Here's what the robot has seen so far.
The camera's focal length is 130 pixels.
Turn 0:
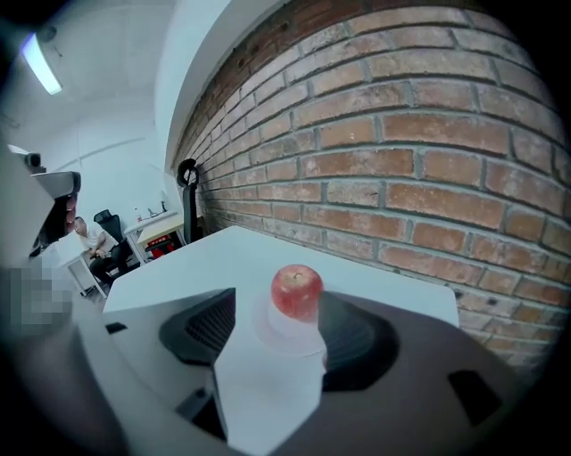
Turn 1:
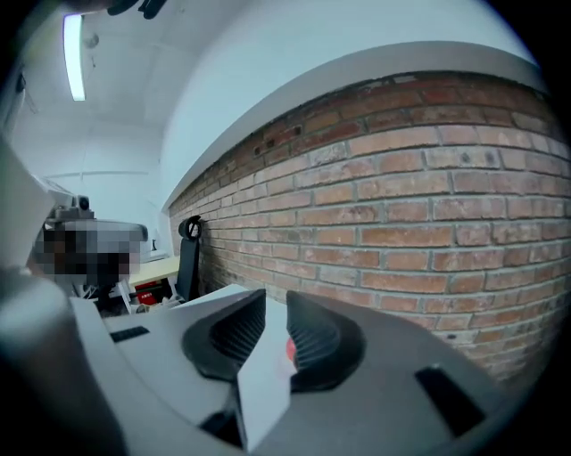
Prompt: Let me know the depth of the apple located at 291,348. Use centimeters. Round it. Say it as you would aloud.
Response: twenty-four centimetres

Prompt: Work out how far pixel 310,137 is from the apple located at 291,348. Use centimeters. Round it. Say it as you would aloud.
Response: fifty-six centimetres

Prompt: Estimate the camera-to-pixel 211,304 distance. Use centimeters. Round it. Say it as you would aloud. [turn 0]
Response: six centimetres

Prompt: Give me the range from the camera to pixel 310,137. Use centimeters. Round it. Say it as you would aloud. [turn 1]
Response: thirty-seven centimetres

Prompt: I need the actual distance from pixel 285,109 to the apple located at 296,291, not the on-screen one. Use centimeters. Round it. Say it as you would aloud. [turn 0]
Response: thirty-eight centimetres

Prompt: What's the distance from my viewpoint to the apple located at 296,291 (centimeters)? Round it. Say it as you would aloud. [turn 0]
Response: sixteen centimetres

